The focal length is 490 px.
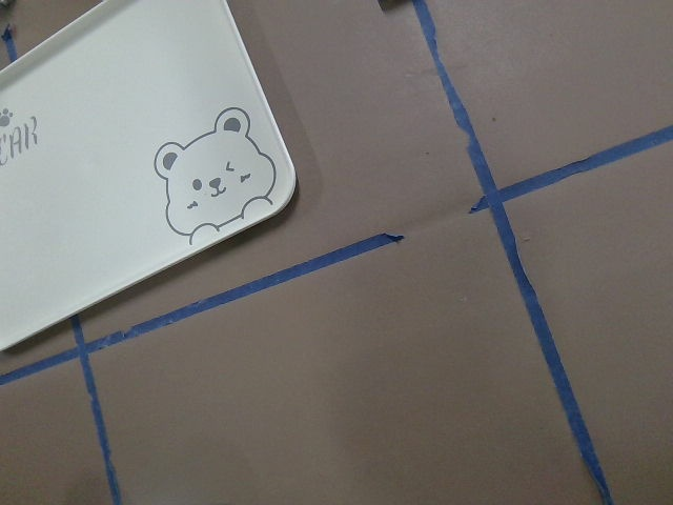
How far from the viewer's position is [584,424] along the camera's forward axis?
1.124 ft

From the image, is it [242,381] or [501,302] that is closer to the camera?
[501,302]

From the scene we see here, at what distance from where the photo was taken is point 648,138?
34.3 cm

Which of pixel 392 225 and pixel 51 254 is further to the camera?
pixel 51 254

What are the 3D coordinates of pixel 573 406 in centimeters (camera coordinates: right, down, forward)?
(16.9, 11.1, 34.5)

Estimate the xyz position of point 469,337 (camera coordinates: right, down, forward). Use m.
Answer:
(0.101, 0.066, 0.368)

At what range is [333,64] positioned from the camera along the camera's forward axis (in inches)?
16.19

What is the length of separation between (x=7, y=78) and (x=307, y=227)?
1.219ft

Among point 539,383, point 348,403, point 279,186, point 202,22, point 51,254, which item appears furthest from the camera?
point 51,254

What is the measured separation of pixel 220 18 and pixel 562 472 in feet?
1.53

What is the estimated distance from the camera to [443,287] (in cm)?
37.5

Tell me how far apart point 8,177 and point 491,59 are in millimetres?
480

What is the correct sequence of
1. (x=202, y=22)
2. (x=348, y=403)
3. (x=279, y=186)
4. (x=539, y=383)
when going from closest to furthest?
(x=539, y=383) → (x=348, y=403) → (x=279, y=186) → (x=202, y=22)

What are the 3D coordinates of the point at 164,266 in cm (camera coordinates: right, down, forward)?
(-15.5, 1.4, 43.6)

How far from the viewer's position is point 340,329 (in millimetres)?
395

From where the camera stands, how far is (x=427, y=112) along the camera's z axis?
38.7cm

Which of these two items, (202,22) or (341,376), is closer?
(341,376)

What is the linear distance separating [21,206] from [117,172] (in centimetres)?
11.9

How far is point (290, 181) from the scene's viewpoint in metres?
0.41

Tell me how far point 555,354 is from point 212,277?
0.28 m

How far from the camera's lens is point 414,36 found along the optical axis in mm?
394

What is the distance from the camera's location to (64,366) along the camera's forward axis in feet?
1.53

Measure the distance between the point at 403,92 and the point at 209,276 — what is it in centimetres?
22.8
